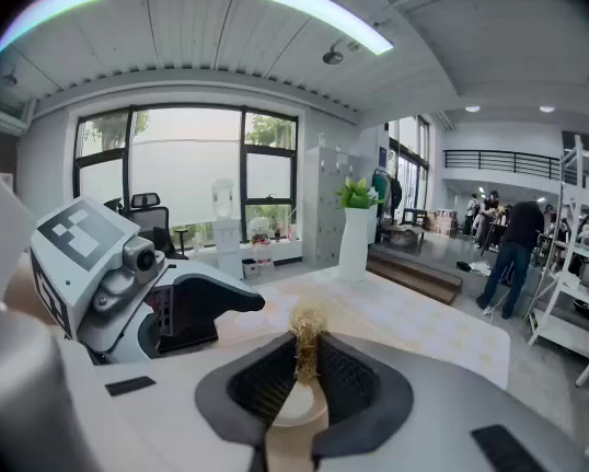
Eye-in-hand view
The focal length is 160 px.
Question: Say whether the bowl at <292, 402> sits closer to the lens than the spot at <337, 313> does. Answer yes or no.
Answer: Yes.

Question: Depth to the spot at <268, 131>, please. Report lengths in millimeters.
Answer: Close to 2505 millimeters.

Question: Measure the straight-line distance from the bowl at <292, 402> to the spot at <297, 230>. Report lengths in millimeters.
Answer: Roughly 2770 millimeters.

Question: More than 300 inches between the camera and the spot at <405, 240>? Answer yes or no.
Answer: No.

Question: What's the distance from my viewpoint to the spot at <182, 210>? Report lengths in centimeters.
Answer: I'd say 216.5 centimeters.

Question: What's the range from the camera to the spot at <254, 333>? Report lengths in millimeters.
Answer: 293 millimeters or so.

